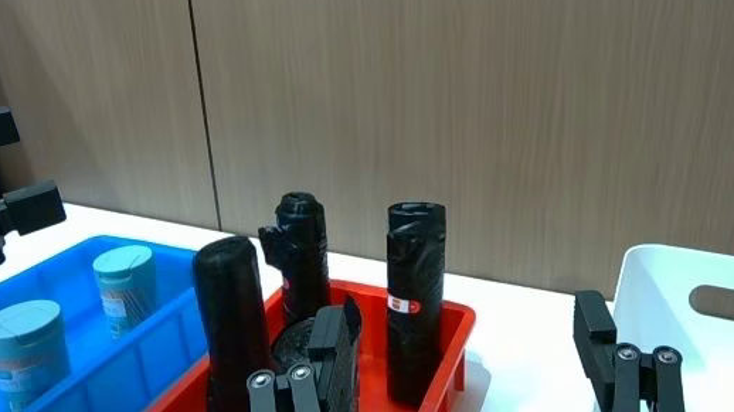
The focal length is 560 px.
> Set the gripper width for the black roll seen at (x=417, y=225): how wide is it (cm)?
4.0 cm
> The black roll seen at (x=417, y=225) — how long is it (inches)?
6.5 in
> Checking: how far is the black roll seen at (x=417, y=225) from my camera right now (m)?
0.421 m
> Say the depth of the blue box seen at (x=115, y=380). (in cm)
41.7 cm
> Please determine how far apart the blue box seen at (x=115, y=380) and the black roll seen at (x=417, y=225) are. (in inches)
10.1 in
